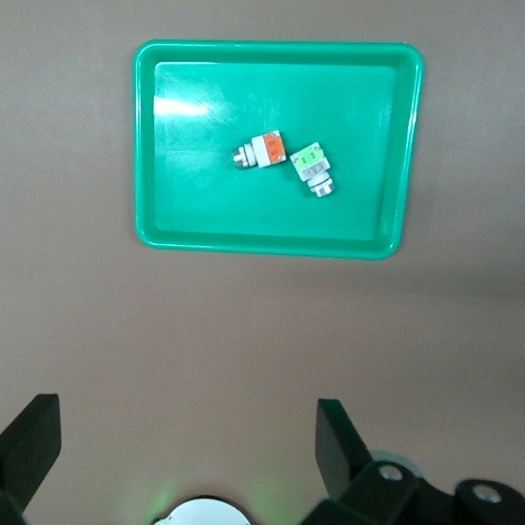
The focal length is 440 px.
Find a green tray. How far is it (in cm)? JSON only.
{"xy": [208, 97], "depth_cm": 54.2}
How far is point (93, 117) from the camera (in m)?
0.56
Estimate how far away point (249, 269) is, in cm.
59.5
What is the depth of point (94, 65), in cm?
54.5
